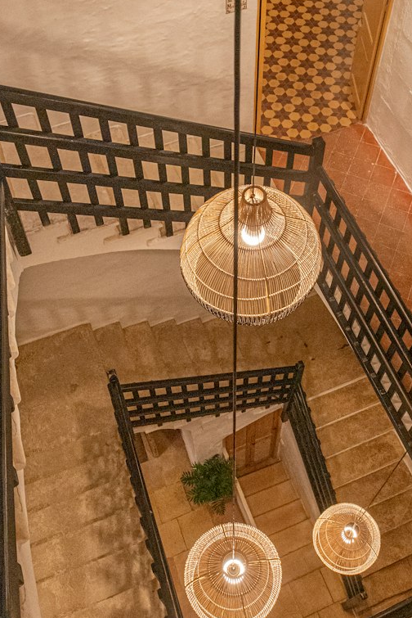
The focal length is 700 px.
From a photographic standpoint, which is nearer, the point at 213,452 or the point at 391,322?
the point at 391,322

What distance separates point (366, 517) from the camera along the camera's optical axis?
514 cm

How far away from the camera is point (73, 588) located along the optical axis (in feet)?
18.3

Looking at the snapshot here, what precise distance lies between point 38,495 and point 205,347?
7.04 feet

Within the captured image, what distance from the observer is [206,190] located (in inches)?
212

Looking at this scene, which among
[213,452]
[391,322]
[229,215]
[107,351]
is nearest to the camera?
[229,215]

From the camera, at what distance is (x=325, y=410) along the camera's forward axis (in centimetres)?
666

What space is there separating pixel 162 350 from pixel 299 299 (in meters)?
3.96

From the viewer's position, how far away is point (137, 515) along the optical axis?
5.97m

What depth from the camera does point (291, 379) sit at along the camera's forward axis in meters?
6.63

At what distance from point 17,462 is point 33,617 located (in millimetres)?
820

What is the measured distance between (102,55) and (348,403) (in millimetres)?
3913

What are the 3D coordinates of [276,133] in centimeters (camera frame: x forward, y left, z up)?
(789, -82, 205)

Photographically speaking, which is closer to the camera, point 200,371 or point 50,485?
point 50,485

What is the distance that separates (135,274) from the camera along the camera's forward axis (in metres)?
6.54

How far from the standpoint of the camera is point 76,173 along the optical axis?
5015 millimetres

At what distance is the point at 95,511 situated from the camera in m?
5.86

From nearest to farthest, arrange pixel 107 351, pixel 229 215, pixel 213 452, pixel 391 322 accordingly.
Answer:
1. pixel 229 215
2. pixel 391 322
3. pixel 107 351
4. pixel 213 452

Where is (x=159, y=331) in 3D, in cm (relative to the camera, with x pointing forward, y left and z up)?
(723, 47, -20)

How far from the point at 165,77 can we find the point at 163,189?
1.66 metres

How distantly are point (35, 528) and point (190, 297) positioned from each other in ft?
8.50

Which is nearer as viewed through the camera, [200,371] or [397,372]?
[397,372]

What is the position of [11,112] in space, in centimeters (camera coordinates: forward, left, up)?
(445, 126, 128)
